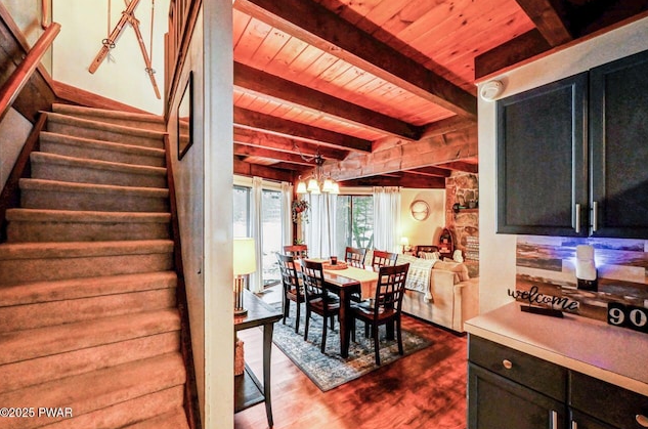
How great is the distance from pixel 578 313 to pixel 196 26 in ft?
8.54

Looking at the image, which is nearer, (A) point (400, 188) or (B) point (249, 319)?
(B) point (249, 319)

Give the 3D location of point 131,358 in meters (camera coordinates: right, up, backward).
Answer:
(-1.02, -0.76, -1.44)

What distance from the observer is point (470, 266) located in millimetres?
4582

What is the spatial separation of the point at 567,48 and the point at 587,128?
559 mm

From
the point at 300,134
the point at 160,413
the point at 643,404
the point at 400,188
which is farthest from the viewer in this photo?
the point at 400,188

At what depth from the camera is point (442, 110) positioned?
9.50 ft

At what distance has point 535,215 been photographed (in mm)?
1513

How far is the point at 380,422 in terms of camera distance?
6.57 feet

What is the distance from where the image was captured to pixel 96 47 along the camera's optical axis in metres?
3.20

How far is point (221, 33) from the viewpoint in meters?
1.17

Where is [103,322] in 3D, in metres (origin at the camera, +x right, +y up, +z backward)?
(-1.20, -0.59, -1.49)

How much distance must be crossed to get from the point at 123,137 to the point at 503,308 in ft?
11.0

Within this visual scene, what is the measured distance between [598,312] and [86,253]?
2928 mm

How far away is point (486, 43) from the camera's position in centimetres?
176

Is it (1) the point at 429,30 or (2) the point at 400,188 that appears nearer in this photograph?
(1) the point at 429,30

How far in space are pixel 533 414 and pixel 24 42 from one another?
3635 millimetres

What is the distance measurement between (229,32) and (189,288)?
1.32m

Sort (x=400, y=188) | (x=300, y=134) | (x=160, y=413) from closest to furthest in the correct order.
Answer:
1. (x=160, y=413)
2. (x=300, y=134)
3. (x=400, y=188)

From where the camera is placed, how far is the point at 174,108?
2206mm

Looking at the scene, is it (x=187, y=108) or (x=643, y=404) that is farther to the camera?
(x=187, y=108)

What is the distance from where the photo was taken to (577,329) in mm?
1358

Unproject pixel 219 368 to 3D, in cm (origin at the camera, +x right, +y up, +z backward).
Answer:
(-46, -67, -119)
